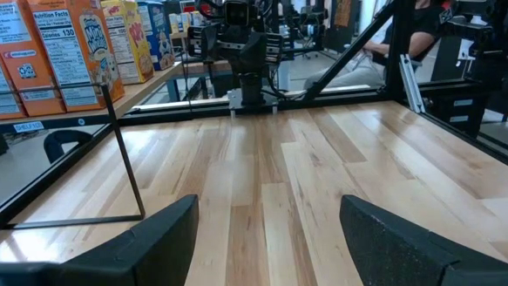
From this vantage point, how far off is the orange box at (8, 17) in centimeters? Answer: 27.8
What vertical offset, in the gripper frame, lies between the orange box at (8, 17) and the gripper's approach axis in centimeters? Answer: up 9.3
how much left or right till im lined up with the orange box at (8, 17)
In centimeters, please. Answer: left 24.9
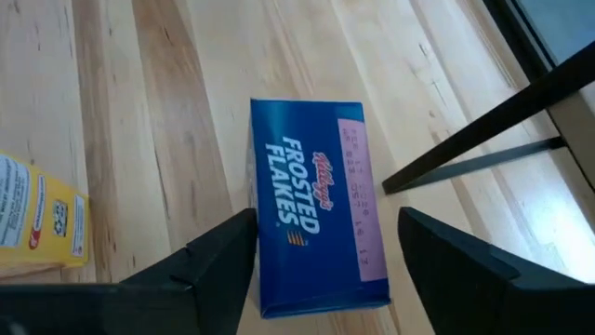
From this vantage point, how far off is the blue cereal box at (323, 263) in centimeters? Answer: 8.8
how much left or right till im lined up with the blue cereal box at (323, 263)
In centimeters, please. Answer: left 0.5
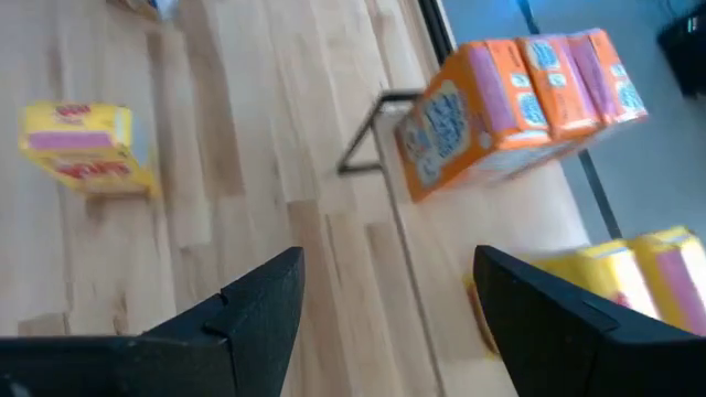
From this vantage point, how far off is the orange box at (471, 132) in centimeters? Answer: 22.4
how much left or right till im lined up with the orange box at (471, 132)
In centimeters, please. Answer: right 5.9
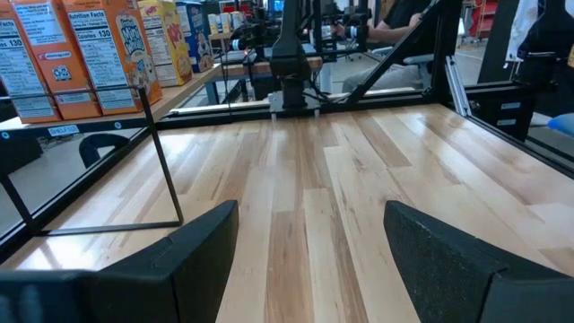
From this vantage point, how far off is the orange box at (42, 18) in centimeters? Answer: 27.8
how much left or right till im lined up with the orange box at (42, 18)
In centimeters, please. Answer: left 24.9
